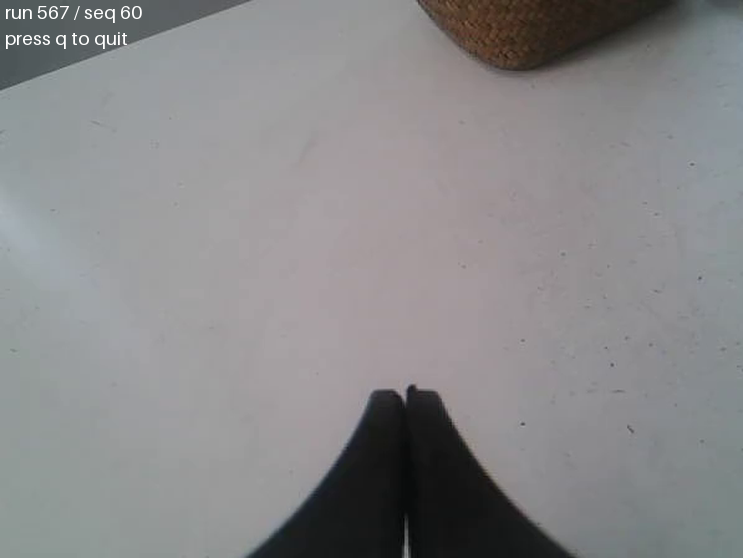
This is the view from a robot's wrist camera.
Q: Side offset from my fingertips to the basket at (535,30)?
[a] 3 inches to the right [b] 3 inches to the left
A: a
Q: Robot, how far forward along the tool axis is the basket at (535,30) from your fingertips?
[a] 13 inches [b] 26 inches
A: a
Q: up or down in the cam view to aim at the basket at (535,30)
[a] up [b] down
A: a
